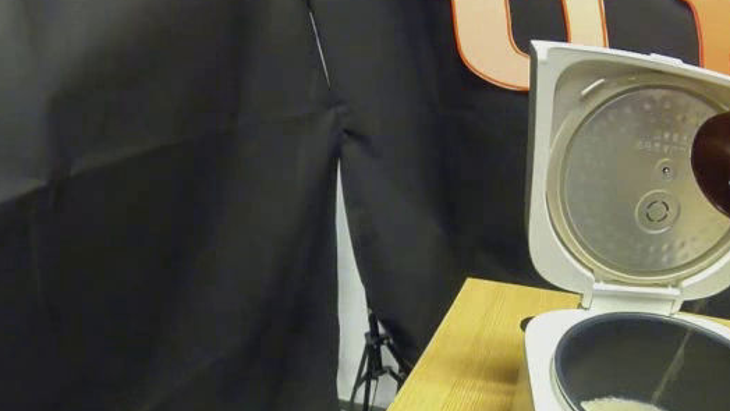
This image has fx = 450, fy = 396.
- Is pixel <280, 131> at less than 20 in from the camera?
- No
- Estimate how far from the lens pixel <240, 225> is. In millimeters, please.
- Somewhere near 732 mm.
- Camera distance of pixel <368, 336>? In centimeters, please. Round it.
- About 116 cm from the camera.
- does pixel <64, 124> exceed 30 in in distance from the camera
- No
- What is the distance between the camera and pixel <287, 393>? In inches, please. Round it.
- The depth is 36 in.
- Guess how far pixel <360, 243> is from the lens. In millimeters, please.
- Its depth is about 1054 mm.
